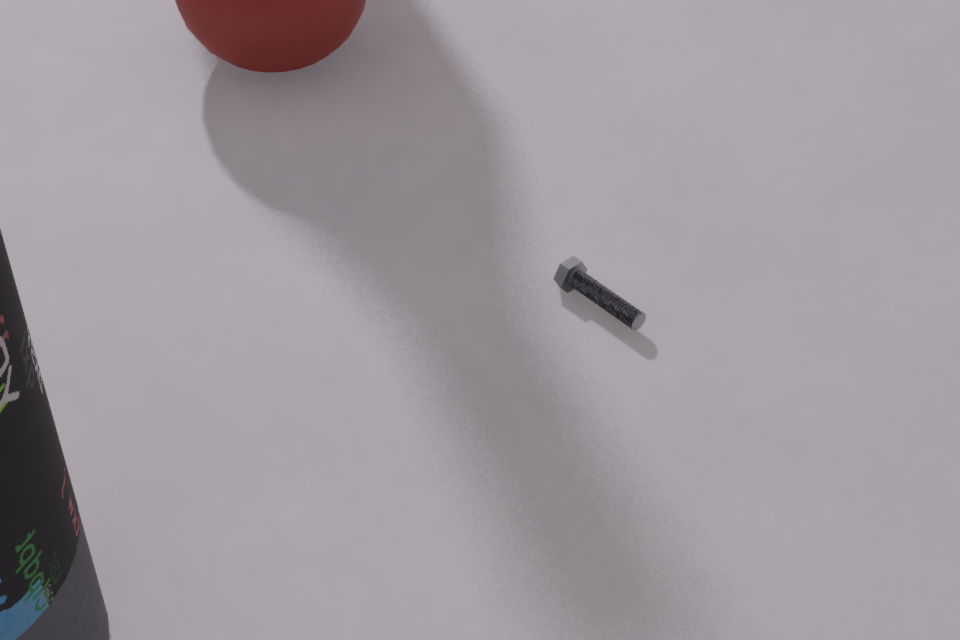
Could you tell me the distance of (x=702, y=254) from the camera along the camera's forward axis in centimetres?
46.5

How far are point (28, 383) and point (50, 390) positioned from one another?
0.13m

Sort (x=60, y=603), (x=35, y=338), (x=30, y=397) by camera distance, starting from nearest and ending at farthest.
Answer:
(x=30, y=397)
(x=60, y=603)
(x=35, y=338)

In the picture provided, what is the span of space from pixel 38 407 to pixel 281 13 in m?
0.23

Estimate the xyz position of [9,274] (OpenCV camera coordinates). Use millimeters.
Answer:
(-89, -9, 286)

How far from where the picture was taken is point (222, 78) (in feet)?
1.76

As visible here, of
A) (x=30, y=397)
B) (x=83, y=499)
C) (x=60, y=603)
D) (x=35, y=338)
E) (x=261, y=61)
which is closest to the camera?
(x=30, y=397)

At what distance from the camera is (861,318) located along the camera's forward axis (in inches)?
17.46

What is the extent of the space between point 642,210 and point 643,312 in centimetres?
4.8

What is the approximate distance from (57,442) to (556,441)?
142 millimetres

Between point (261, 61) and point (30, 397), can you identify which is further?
point (261, 61)

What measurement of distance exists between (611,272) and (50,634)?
20.6 centimetres

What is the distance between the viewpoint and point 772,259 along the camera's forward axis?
0.46 metres

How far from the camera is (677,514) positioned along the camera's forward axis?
38.9cm

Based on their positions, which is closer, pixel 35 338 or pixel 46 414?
pixel 46 414

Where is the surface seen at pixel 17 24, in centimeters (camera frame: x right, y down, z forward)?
(-17.2, -11.0, 56.2)

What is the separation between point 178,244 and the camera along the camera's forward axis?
46.8 centimetres

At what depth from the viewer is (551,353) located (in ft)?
1.42

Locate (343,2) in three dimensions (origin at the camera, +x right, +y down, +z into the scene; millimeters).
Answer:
(-46, -107, 510)

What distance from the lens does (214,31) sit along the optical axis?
0.51 metres

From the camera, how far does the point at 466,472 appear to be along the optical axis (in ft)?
1.31

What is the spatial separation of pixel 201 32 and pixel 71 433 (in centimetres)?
16.6
